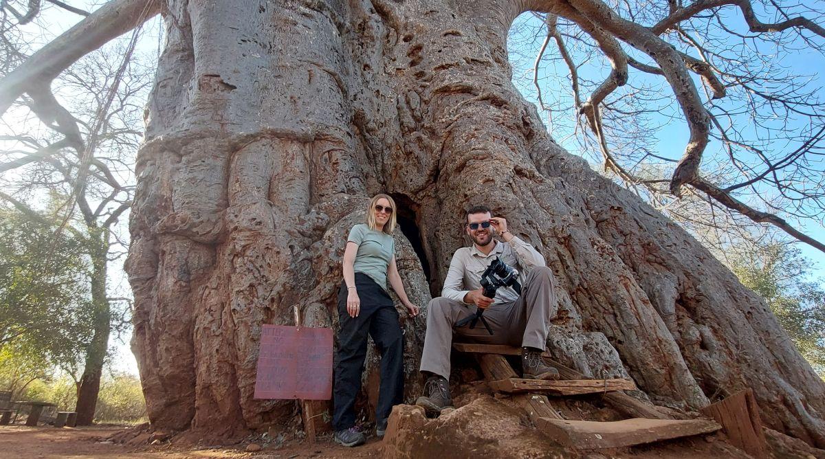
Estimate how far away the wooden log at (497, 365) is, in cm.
283.2
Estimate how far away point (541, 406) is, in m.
2.363
